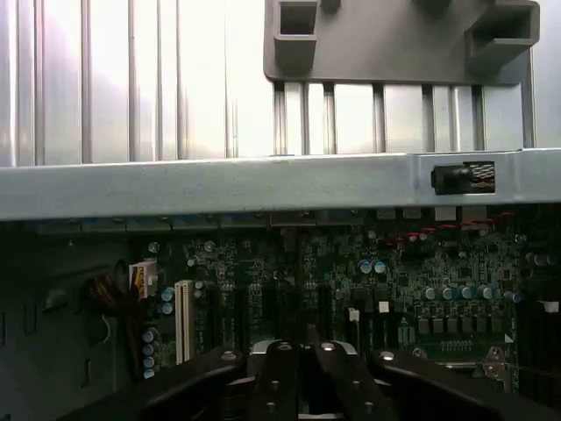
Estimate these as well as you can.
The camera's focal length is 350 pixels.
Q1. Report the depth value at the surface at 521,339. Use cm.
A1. 24.7cm

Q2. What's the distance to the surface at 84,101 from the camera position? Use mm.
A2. 273mm

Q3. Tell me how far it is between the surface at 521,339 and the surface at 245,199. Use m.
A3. 0.252m

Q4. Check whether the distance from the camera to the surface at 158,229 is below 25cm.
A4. yes

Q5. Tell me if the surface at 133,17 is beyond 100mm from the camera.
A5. yes

